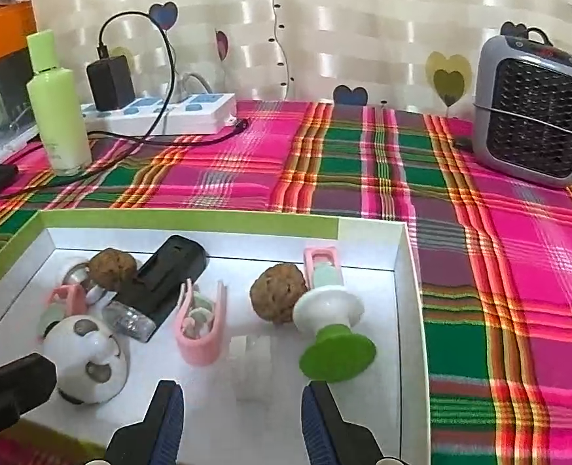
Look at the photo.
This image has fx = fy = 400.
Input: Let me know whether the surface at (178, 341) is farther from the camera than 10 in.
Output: no
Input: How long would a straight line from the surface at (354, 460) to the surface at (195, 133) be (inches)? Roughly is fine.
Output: The distance is about 16 in.
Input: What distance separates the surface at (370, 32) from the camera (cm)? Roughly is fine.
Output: Close to 47 cm.
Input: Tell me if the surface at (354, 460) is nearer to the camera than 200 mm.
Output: yes
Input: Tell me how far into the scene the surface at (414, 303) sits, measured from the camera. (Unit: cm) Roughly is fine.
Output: Looks like 17 cm.
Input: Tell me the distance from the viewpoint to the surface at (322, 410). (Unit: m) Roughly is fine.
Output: Estimated at 0.10 m.
